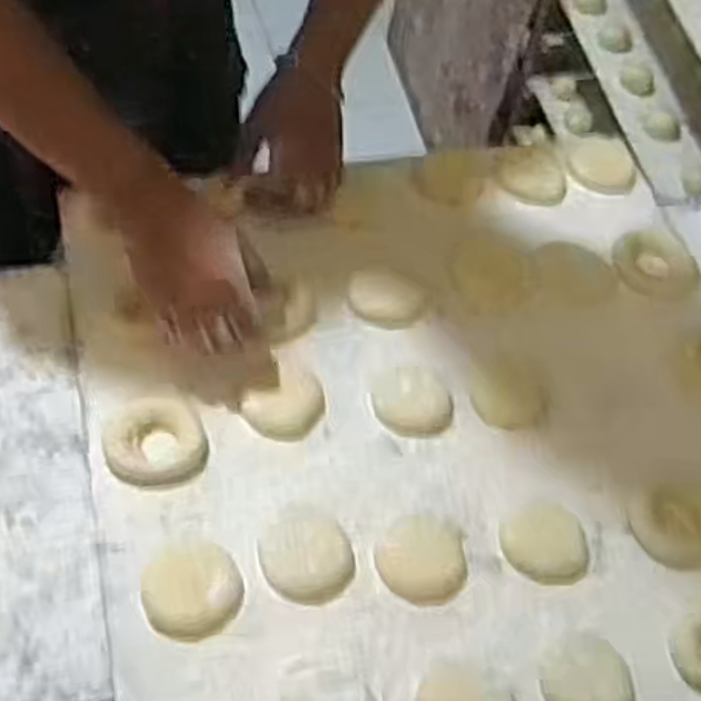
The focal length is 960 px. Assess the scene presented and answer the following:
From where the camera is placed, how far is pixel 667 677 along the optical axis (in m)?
0.67

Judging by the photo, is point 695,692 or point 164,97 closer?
point 695,692

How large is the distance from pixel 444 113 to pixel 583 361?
4.237 ft

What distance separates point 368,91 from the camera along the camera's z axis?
2.33m

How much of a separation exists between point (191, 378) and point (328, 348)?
4.61 inches

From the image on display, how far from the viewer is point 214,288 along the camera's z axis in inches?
27.99

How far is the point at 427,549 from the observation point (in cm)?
70.9

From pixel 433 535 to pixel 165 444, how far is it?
215 millimetres

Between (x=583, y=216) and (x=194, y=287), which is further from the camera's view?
(x=583, y=216)

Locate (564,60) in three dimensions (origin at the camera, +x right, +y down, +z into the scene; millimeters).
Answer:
(362, -489, 1650)

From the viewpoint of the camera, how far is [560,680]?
654 millimetres

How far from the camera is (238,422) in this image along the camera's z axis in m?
0.75

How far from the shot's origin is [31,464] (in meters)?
0.72

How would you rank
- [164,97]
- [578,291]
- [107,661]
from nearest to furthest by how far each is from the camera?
[107,661], [164,97], [578,291]

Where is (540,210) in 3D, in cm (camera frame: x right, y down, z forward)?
(18.7, -13.7, 95.7)

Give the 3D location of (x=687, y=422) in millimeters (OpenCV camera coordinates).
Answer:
(277, 61, 796)

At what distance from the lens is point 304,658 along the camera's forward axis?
0.64m

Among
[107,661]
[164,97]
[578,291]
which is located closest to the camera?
[107,661]

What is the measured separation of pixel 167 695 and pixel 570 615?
0.29 m

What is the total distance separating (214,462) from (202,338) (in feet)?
0.32

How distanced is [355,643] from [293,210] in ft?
1.27

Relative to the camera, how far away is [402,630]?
2.189 ft
